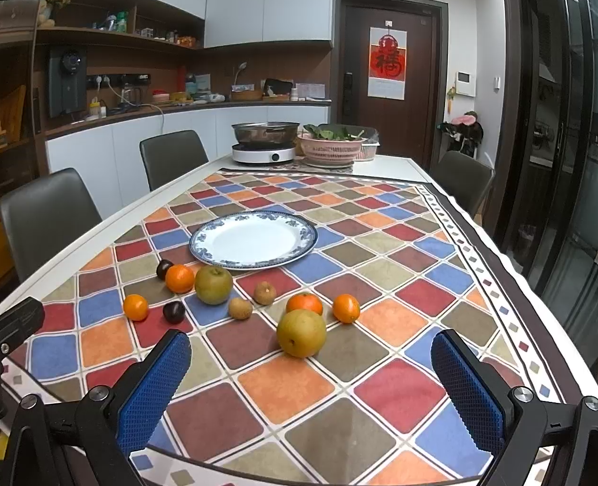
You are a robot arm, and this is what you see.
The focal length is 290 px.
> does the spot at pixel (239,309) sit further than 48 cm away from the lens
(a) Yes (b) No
(b) No
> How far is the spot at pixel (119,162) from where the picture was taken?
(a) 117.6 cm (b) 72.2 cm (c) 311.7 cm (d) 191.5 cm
(a) 117.6 cm
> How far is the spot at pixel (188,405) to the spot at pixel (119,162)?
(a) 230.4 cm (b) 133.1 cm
(b) 133.1 cm
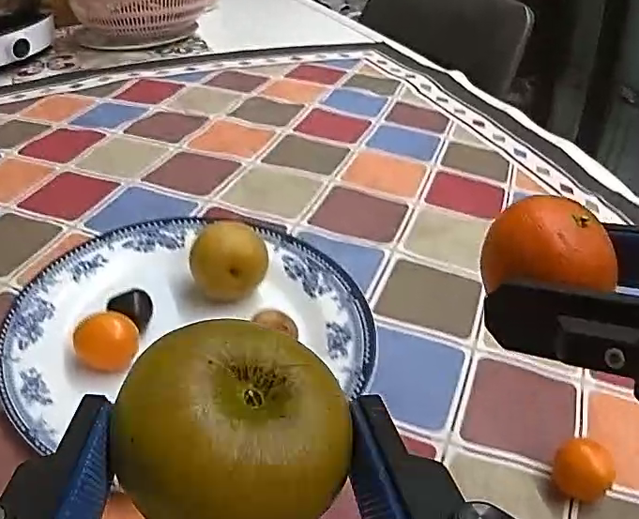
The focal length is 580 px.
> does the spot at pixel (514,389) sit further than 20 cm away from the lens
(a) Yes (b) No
(a) Yes
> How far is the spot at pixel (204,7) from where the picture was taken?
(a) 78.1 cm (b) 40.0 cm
(a) 78.1 cm
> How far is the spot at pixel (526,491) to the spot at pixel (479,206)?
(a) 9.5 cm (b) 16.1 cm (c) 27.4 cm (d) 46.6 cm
(c) 27.4 cm
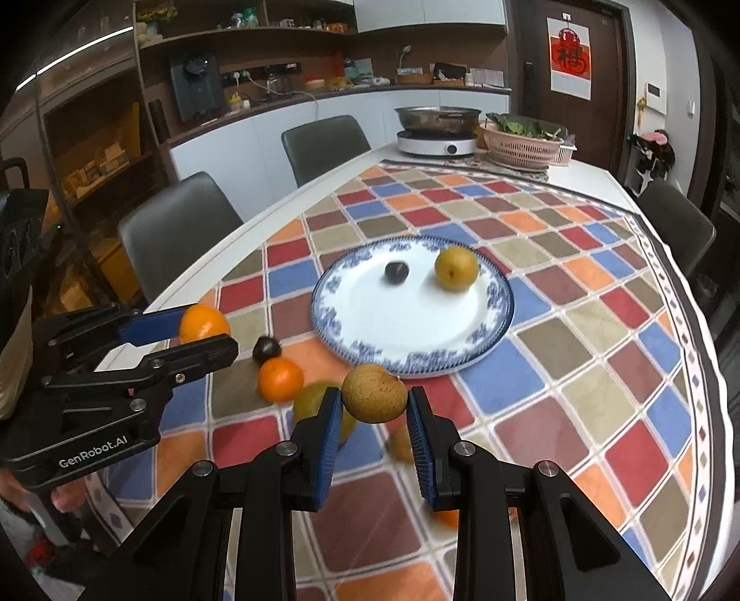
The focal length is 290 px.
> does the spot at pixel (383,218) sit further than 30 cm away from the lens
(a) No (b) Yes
(b) Yes
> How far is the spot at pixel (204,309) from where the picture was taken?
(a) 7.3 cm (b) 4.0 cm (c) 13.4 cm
(c) 13.4 cm
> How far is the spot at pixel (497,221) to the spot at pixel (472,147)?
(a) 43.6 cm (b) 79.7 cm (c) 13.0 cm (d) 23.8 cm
(a) 43.6 cm
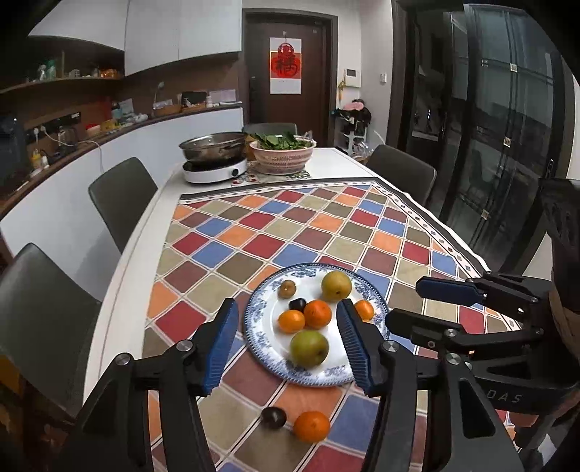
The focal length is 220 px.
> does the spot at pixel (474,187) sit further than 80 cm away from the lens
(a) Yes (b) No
(a) Yes
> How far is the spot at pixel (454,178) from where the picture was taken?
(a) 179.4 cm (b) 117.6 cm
(b) 117.6 cm
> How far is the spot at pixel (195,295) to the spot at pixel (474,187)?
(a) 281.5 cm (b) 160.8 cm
(b) 160.8 cm
